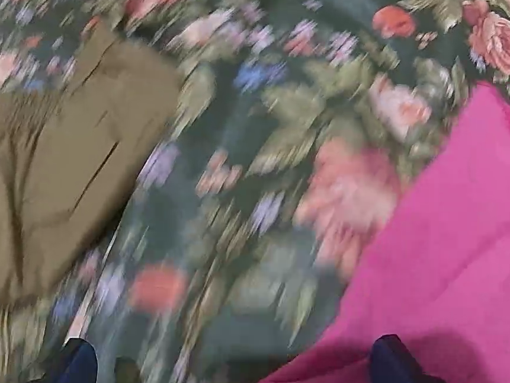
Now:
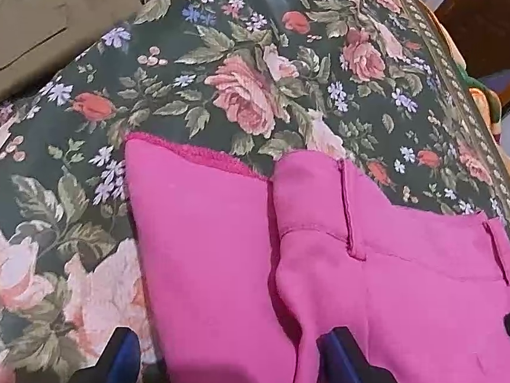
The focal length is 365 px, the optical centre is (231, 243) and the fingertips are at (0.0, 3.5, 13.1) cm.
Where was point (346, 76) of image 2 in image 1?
[488, 78]
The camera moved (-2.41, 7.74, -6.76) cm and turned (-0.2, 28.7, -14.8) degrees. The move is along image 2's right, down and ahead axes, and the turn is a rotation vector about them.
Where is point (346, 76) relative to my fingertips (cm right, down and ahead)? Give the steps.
Match in image 1: (488, 78)
Lens distortion: too large to triangulate
Depth ≈ 27.8 cm
Right of the camera ≈ 9.8 cm
Down from the camera ≈ -14.3 cm
Offset = (right, down, depth) − fingertips = (9.8, -14.3, 27.8) − (0.0, 3.5, 13.1) = (9.8, -17.8, 14.7) cm
Between the fingers? no
